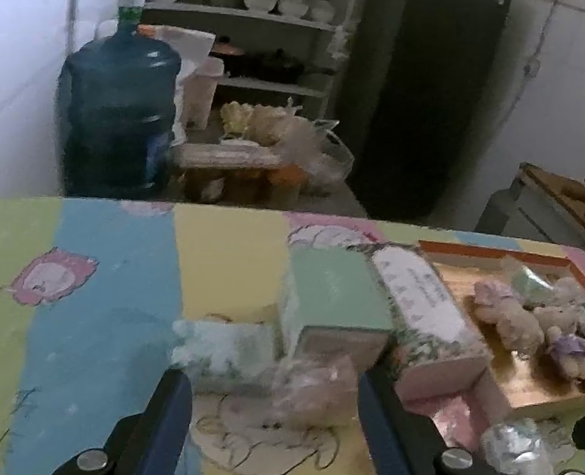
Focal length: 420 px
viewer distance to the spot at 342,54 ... 6.0 feet
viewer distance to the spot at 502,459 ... 0.8 feet
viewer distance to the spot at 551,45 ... 5.3 feet
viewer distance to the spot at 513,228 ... 4.4 feet
